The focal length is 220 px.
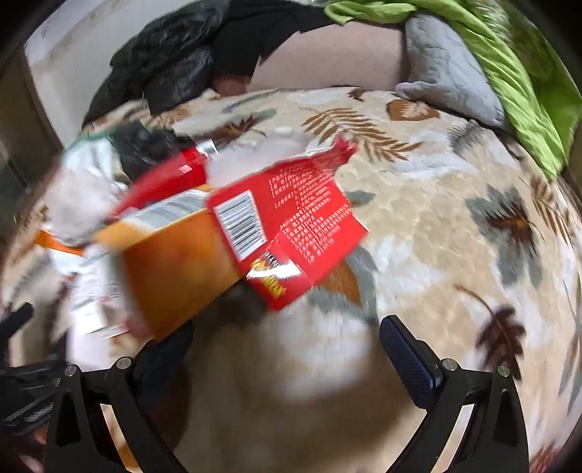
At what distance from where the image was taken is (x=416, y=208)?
156 millimetres

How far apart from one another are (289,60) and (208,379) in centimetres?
55.8

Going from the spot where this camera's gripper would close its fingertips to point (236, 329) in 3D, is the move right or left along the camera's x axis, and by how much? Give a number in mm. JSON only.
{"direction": "left", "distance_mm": 29}

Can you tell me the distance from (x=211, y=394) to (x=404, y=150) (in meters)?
0.277

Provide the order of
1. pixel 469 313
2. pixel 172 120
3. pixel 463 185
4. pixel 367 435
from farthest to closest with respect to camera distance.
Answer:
pixel 172 120 → pixel 463 185 → pixel 469 313 → pixel 367 435

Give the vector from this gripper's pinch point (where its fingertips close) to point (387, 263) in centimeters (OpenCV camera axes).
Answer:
(6.2, -2.8, 0.3)

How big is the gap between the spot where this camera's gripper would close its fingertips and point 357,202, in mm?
97

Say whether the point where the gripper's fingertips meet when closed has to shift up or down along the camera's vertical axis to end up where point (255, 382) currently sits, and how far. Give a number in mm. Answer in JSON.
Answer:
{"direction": "down", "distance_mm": 28}

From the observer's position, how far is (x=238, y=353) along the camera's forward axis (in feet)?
0.347

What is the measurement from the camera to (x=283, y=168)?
112mm

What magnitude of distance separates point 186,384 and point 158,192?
0.113 meters

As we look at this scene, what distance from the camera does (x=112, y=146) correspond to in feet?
0.453

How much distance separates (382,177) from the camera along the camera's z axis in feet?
0.588

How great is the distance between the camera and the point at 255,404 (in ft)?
0.291

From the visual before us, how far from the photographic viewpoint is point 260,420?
84mm

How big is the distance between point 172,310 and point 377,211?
14.8cm

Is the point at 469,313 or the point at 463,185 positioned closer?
the point at 469,313

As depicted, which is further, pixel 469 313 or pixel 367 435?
pixel 469 313

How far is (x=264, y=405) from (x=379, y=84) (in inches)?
23.82

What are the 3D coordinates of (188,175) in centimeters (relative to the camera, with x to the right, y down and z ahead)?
(-6.3, -4.8, 12.6)

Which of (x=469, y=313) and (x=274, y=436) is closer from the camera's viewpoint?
(x=274, y=436)

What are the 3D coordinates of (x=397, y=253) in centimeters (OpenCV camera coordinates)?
(7.3, 0.1, 13.6)

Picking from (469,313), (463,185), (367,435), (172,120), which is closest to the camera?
(367,435)

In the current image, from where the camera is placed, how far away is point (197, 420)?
0.083 metres

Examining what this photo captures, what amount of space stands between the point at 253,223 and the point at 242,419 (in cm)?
9.7

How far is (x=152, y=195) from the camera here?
0.116 metres

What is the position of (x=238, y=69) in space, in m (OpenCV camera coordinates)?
(-0.109, -0.411, 0.372)
